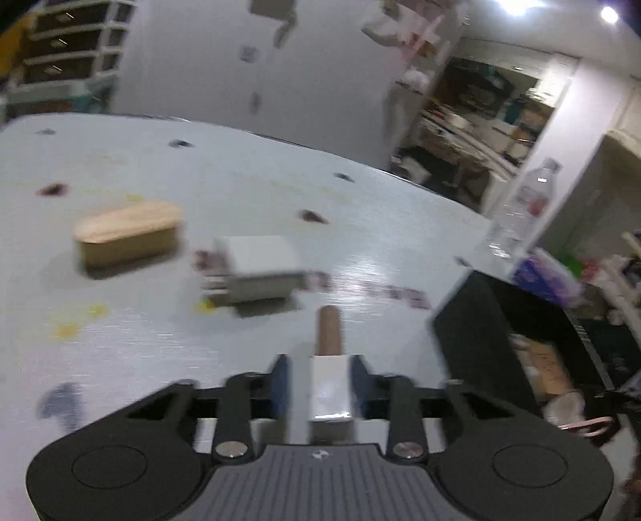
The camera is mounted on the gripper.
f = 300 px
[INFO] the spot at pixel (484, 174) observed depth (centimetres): 106.6
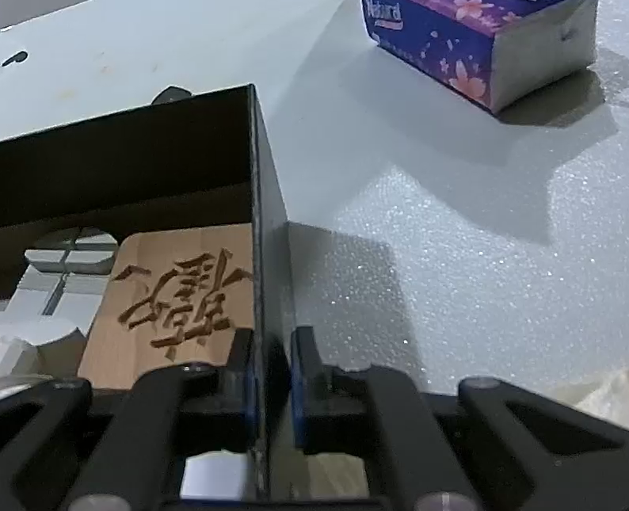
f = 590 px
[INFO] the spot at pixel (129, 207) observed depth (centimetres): 24.3
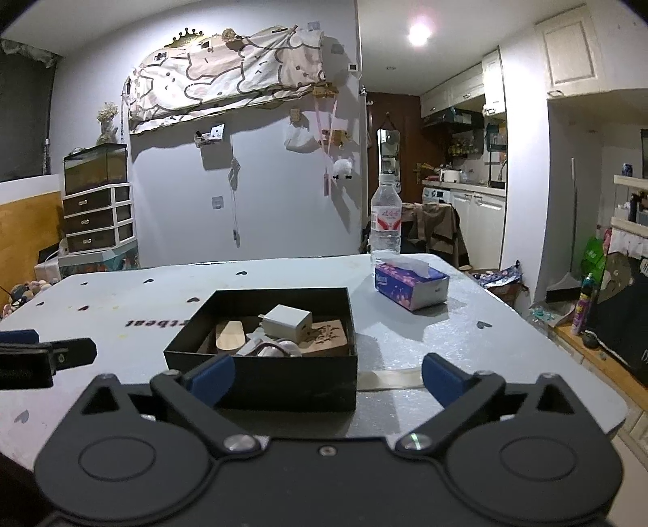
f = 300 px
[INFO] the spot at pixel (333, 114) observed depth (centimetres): 117.8
